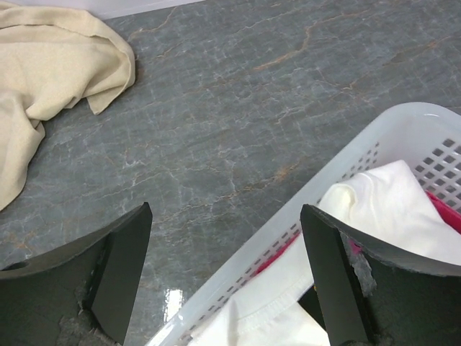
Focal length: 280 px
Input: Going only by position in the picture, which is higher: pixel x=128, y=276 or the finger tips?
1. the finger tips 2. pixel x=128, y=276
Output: 1
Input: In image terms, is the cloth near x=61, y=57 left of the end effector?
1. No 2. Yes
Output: 2
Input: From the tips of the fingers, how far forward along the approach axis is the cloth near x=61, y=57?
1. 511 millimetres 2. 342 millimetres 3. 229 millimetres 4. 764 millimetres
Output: 2
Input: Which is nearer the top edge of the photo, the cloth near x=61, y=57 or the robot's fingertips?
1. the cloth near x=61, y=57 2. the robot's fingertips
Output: 1
